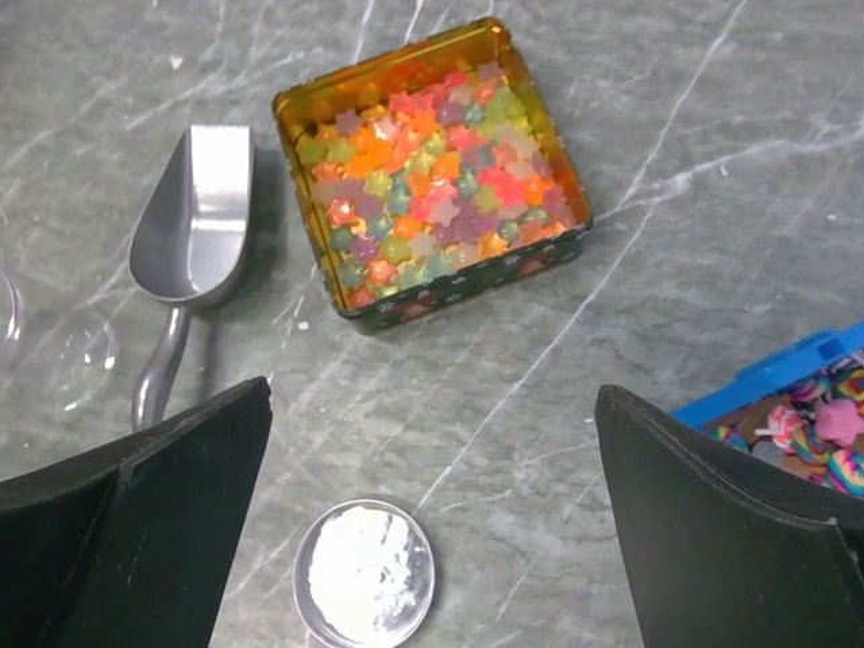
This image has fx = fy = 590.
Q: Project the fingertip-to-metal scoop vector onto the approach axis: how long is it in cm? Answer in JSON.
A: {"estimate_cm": 24}
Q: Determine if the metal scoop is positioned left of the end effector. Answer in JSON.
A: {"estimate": true}
